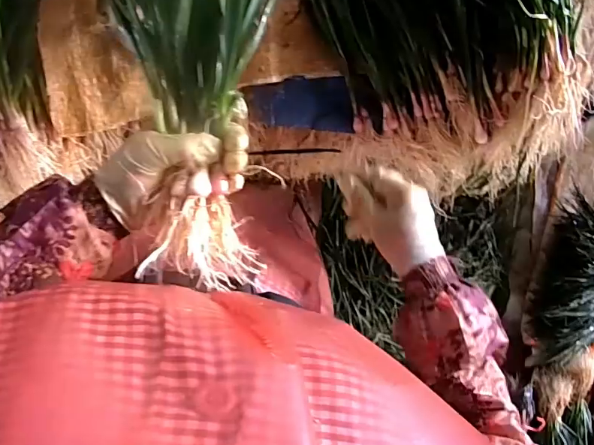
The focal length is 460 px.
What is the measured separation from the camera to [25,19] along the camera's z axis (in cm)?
38.1

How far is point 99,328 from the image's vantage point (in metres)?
0.22

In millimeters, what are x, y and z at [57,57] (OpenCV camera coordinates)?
(-256, -180, 430)

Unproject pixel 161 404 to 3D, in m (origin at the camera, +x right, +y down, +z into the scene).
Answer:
(-0.057, 0.085, 0.195)

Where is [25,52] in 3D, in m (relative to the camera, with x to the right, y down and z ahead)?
(-0.282, -0.179, 0.401)

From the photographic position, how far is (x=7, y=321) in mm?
221

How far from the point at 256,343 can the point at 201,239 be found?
0.404 ft

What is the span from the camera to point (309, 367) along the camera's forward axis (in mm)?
248

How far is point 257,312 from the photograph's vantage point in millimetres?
283

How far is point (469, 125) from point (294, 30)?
0.24 metres

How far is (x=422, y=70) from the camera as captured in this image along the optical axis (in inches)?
20.72

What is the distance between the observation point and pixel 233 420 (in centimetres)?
19.8

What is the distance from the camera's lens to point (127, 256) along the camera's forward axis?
1.236 ft

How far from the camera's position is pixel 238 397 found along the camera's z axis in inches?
8.15
